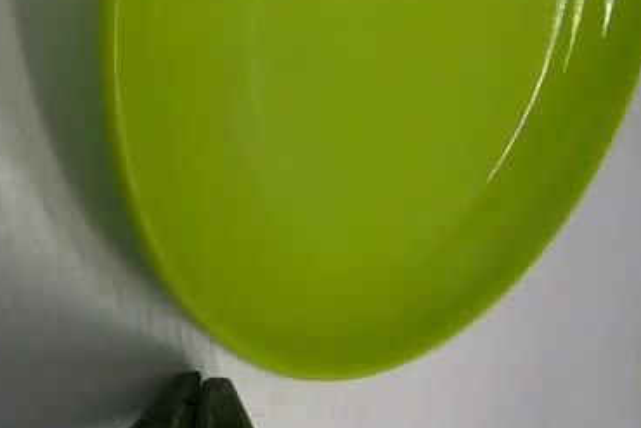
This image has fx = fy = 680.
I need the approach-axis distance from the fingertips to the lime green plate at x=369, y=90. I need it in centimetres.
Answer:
4.6 centimetres
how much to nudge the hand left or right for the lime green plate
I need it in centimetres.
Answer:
Right: 3.6 centimetres
